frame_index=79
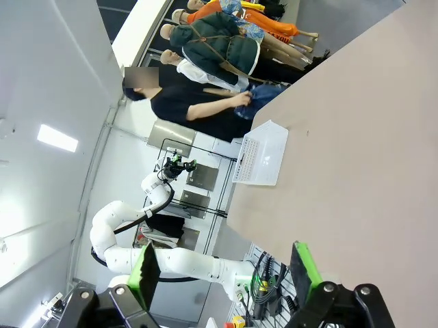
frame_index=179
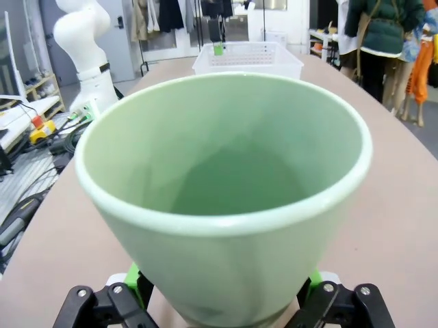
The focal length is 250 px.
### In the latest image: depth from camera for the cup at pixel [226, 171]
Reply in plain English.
The z-distance from the camera to the cup at pixel [226, 171] is 0.14 metres.

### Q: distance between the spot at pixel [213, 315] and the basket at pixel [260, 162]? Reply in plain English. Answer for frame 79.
The segment joining the spot at pixel [213, 315] and the basket at pixel [260, 162] has a length of 3.12 metres.

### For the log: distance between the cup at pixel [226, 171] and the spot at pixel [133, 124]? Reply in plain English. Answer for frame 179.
Taking depth into account, the cup at pixel [226, 171] and the spot at pixel [133, 124] are 0.06 metres apart.

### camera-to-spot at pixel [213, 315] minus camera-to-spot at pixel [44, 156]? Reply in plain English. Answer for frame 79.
The spot at pixel [213, 315] is farther from the camera than the spot at pixel [44, 156] by 1.02 metres.

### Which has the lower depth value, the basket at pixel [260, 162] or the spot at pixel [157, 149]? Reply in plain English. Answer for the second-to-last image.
The nearer to the camera, of the basket at pixel [260, 162] and the spot at pixel [157, 149], is the basket at pixel [260, 162].

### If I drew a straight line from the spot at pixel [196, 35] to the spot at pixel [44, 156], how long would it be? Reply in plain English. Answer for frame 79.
The segment joining the spot at pixel [196, 35] and the spot at pixel [44, 156] has a length of 1.98 metres.

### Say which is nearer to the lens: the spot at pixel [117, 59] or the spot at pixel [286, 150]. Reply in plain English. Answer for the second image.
Comparing the spot at pixel [117, 59] with the spot at pixel [286, 150], the nearer to the camera is the spot at pixel [286, 150].

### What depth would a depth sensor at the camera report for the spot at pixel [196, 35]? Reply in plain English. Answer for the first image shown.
From where the picture was taken, the spot at pixel [196, 35] is about 1.88 metres away.

